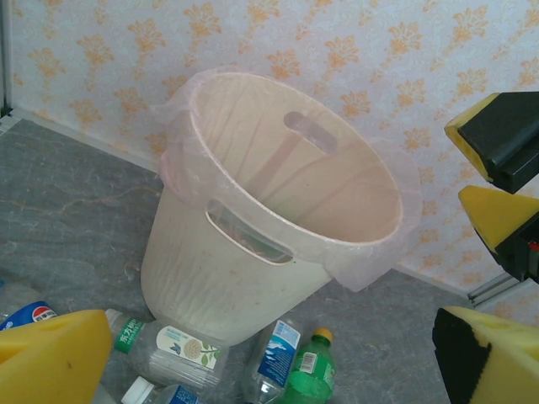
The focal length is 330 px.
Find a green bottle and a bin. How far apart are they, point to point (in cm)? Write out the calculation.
Green bottle: at (309, 386), depth ≈ 44.4 cm
Bin: at (280, 204), depth ≈ 55.2 cm
Offset across the image ≈ 24.8 cm
Depth offset = 55.2 - 44.4 = 10.8 cm
Straight-line distance = sqrt(offset across the image^2 + depth offset^2) = sqrt(24.8^2 + 10.8^2) = 27.0 cm
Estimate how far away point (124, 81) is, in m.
0.57
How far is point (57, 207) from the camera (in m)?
0.51
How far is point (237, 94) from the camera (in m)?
0.42
